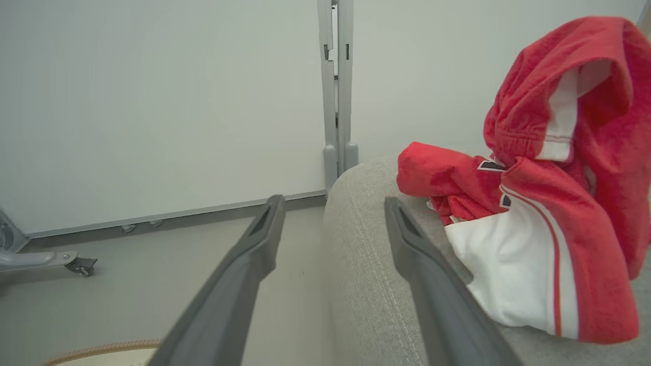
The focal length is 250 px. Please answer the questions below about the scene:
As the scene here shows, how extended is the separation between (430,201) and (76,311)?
83.6cm

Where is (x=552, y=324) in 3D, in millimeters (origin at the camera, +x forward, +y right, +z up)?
(154, 148, -92)

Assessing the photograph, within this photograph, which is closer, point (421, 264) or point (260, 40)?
point (421, 264)

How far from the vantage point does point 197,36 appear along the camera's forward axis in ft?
1.774

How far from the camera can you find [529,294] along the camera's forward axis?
165 mm

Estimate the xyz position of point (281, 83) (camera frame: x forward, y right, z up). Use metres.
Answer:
(0.626, -0.108, 0.250)

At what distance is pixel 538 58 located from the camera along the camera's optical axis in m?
0.173

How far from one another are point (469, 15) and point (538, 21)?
0.219 meters

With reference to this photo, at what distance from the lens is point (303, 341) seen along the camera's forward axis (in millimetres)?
502

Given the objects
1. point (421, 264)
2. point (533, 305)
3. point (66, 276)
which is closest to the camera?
point (421, 264)

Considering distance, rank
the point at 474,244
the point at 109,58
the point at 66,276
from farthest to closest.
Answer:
1. the point at 66,276
2. the point at 109,58
3. the point at 474,244

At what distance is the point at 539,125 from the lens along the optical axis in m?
0.160

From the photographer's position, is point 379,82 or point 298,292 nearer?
point 298,292

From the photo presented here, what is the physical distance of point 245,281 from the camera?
7.1 cm

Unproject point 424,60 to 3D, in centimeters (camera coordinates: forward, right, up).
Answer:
(65.8, 26.8, 32.4)

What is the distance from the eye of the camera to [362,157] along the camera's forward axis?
0.781 meters

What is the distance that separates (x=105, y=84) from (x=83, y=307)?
0.542 m

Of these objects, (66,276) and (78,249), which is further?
(78,249)

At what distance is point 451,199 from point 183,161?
26.64 inches

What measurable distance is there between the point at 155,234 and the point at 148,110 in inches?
16.03

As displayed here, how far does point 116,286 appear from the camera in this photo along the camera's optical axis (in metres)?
0.630

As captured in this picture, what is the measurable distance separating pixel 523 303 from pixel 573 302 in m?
0.029

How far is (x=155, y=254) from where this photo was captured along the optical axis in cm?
71.7
